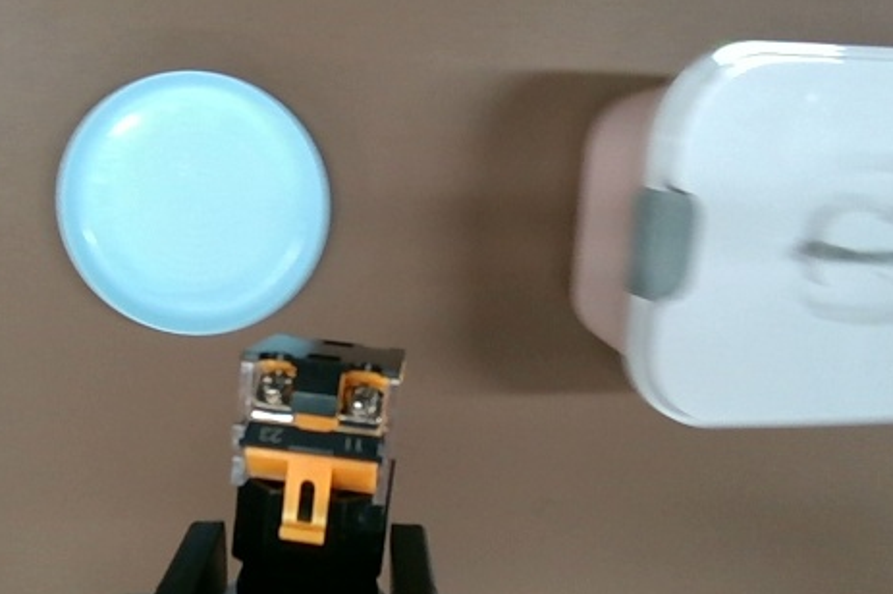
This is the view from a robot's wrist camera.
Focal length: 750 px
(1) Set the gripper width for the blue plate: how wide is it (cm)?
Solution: 18.9
